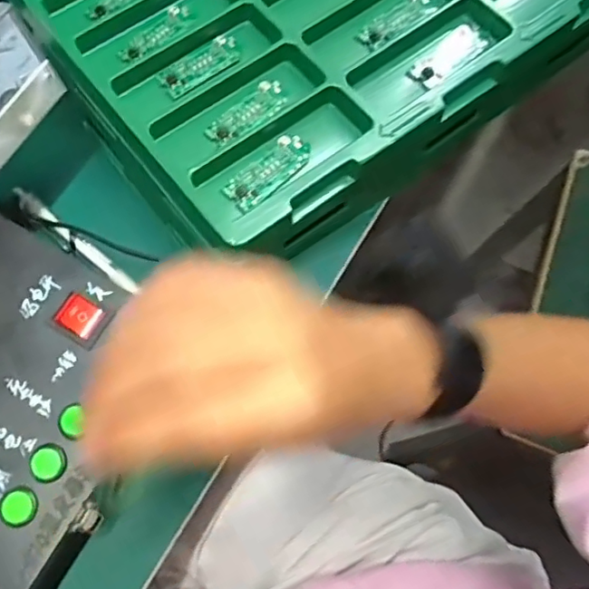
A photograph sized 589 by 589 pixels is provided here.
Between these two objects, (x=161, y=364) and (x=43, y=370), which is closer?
(x=161, y=364)

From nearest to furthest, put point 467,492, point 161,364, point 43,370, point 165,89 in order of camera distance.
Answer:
point 161,364 < point 43,370 < point 165,89 < point 467,492

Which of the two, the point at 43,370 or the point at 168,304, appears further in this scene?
the point at 43,370

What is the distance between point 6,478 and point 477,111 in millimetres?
371

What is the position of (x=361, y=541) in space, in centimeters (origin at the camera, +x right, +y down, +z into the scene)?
(4.3, 18.4, 44.3)

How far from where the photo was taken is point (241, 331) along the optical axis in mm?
196

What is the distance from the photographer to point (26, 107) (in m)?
0.29

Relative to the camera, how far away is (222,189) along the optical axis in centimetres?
33.0

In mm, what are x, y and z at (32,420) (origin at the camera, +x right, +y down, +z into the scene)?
(-135, 64, 270)

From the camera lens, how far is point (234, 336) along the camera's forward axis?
19.5 cm

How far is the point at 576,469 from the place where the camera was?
0.34 m

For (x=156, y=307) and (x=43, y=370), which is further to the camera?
(x=43, y=370)

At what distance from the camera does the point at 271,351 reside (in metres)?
0.20

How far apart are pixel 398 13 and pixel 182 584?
46.1 cm

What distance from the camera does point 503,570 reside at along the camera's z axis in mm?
461

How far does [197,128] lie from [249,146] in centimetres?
3.4

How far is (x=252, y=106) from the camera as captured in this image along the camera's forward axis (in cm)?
35.6

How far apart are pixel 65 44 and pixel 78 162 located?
7.7 centimetres

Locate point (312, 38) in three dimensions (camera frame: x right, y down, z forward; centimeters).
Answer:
(0.6, -16.3, 36.9)

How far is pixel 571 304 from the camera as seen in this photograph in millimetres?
776

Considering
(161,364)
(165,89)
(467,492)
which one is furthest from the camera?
(467,492)

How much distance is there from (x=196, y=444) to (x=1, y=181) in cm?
26.8
